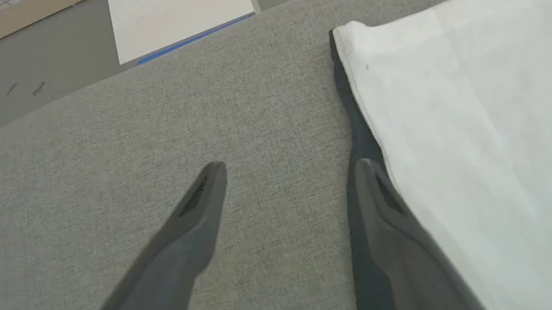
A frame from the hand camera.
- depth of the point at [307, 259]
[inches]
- roughly 7.0 in
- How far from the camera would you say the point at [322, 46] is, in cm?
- roughly 20.5 cm
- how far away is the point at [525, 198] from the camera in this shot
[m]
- roughly 0.160 m
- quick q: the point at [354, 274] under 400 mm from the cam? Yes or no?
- yes
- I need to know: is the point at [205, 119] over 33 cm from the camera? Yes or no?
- no
